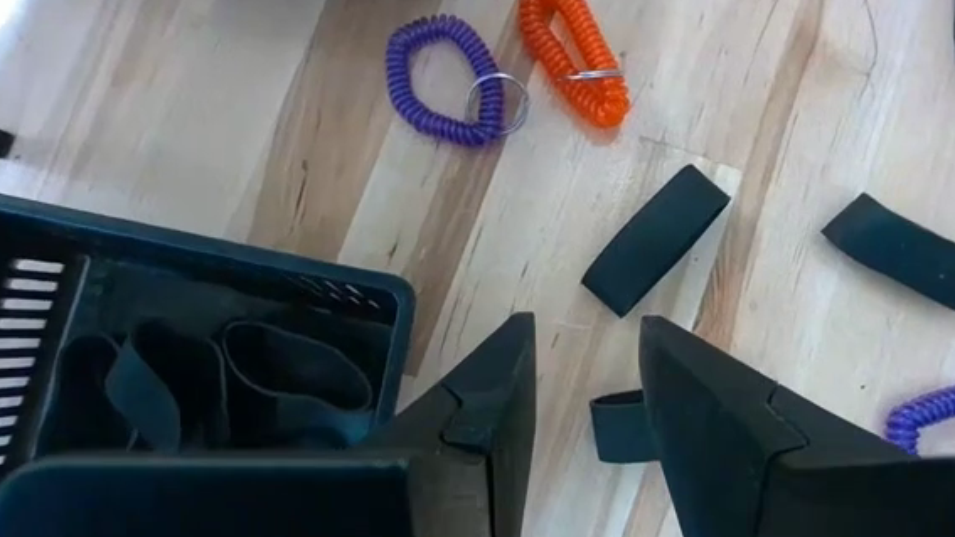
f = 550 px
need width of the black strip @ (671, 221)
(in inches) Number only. 0.8
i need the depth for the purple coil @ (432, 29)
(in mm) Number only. 207
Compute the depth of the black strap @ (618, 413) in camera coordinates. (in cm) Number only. 18.1
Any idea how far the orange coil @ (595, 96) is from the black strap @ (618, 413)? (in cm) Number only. 11.0
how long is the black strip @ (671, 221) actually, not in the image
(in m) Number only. 0.057
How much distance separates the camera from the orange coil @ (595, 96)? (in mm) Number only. 196
